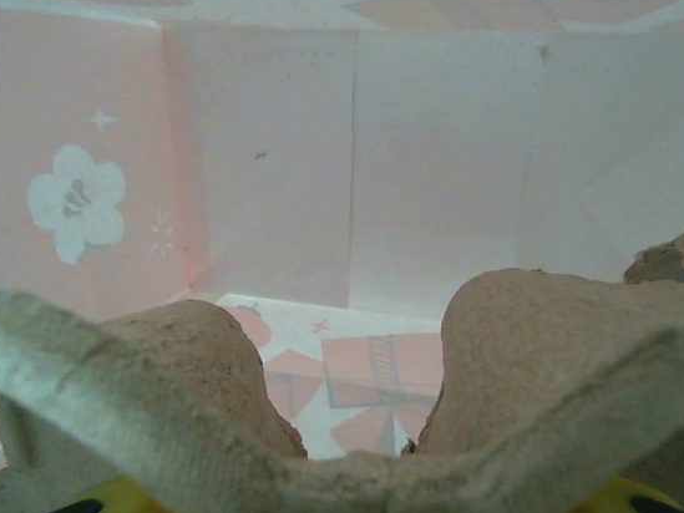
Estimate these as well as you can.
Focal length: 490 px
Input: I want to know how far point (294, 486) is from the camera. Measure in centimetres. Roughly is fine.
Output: 6 centimetres.
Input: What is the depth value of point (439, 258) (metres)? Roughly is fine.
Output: 0.21 metres.
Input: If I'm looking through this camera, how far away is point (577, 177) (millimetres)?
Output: 181 millimetres.
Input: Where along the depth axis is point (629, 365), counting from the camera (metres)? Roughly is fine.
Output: 0.06 metres.
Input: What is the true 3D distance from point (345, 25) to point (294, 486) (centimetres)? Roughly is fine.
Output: 16 centimetres.
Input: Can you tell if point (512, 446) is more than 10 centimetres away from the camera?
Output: No.
